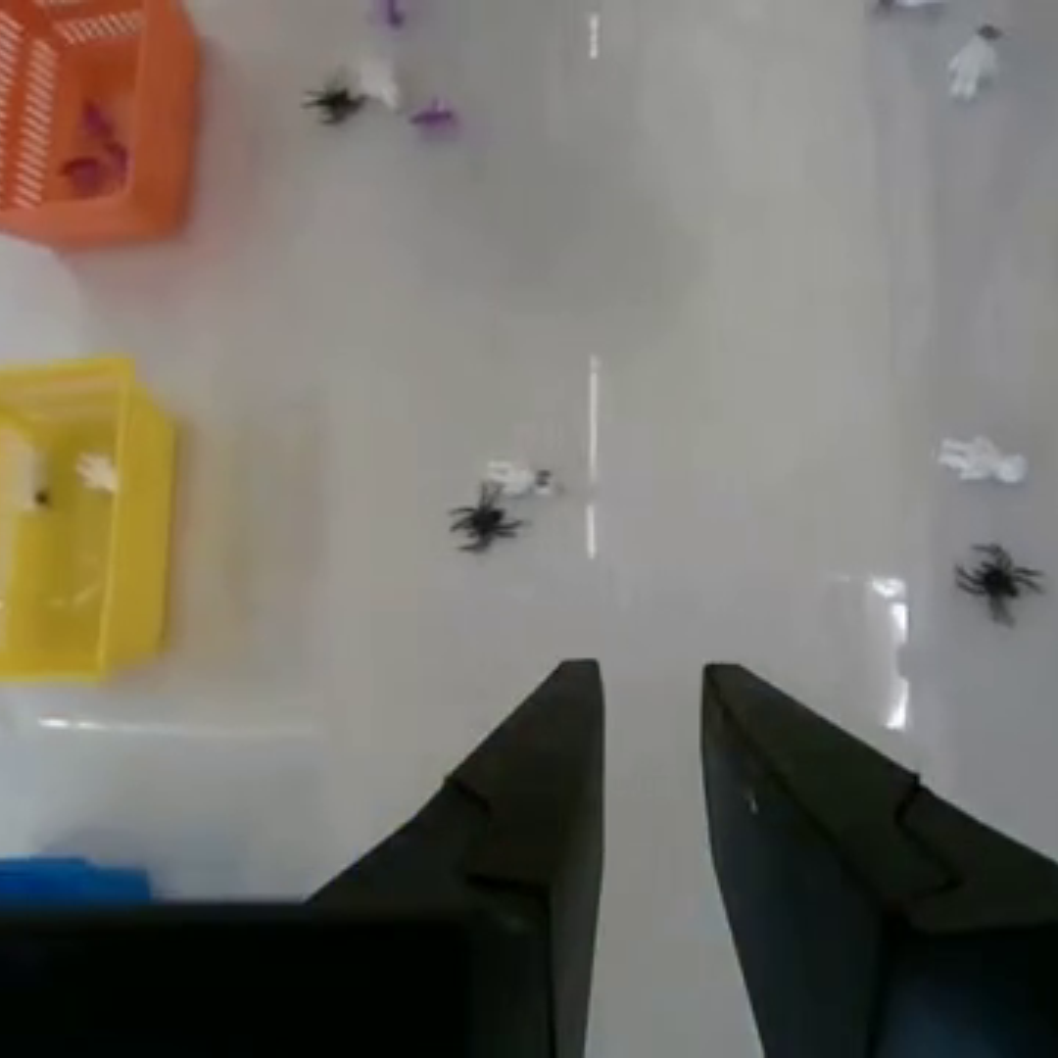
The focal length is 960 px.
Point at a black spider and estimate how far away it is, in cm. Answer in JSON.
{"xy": [1000, 583], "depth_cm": 39.5}
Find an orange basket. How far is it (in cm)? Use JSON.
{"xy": [77, 119], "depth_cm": 54.4}
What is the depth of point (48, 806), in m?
0.477
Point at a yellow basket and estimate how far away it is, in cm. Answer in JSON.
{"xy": [39, 562], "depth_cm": 49.8}
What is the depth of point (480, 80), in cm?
49.5
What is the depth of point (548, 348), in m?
0.460
